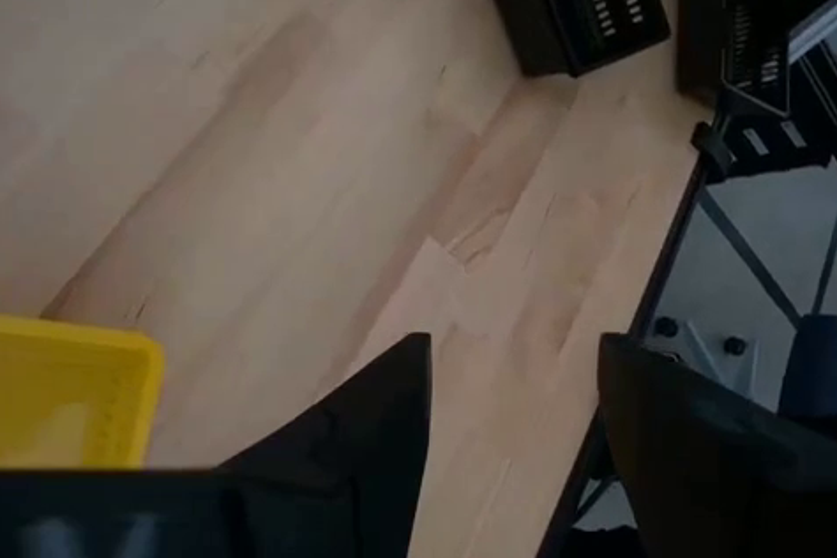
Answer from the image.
[request] How much more forward travel do the fingers need to be level with the basket at (6, 387)?
A: 7cm
B: 4cm
C: 17cm
D: 11cm
[reply] D: 11cm
[request] Lateral offset direction of the basket at (6, 387) relative to the TCP: left or right?
A: right
B: left
[reply] B: left
